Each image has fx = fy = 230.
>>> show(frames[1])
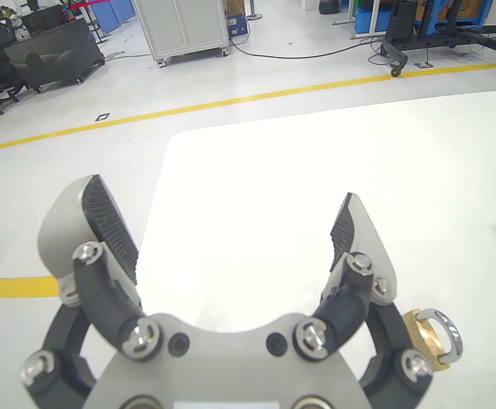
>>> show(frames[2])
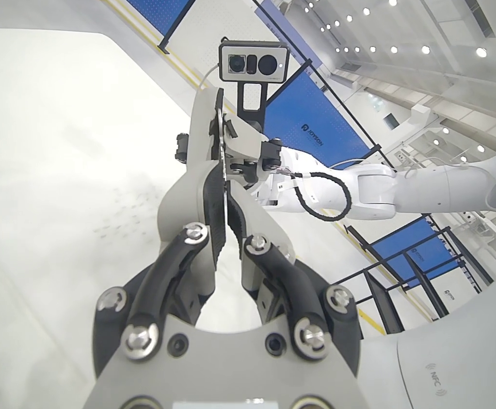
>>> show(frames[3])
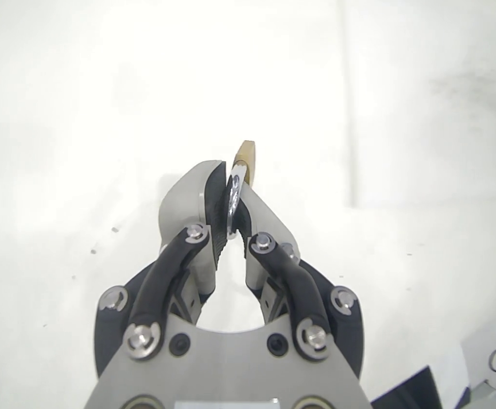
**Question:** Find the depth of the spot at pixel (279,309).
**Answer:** 8.2 cm

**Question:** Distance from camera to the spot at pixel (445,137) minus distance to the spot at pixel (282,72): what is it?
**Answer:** 3.3 cm

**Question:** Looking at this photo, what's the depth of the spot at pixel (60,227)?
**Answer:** 17.1 cm

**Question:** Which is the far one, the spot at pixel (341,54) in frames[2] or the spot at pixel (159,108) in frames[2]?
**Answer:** The spot at pixel (341,54) in frames[2]

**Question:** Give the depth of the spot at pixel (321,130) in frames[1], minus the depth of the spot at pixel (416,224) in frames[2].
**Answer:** -342.7 cm

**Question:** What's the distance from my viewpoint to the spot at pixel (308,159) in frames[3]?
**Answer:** 20.2 cm

